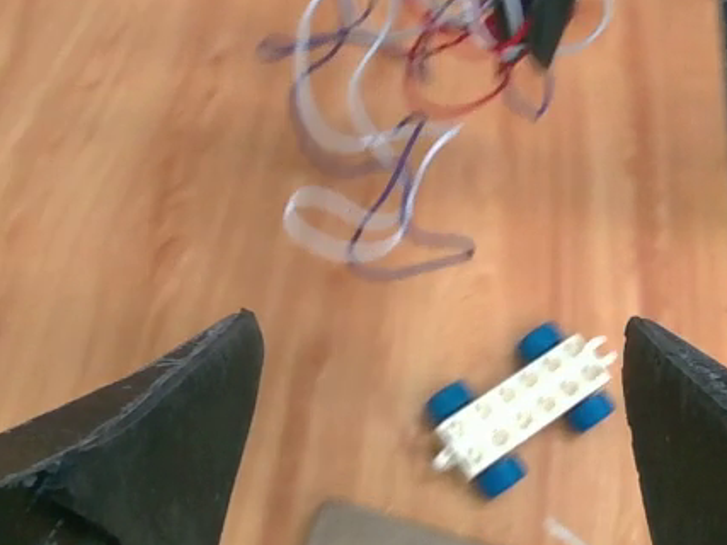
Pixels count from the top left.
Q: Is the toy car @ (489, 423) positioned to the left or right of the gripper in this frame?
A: Right.
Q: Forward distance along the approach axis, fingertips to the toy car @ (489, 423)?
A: Looks like 92 mm.
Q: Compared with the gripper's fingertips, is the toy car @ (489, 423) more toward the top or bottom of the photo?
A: The toy car @ (489, 423) is closer to the bottom edge than the gripper's fingertips.
